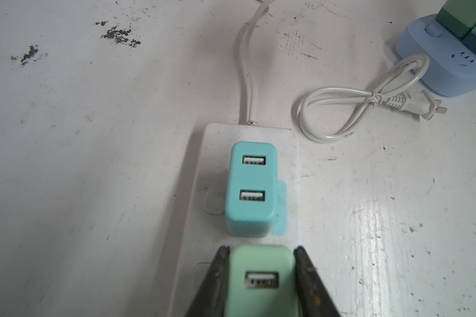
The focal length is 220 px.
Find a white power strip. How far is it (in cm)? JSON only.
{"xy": [207, 235], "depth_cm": 14.0}
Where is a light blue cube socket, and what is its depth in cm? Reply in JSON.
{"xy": [256, 193], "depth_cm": 11.1}
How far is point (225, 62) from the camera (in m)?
0.254
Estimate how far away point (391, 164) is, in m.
0.206
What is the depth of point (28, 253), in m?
0.154
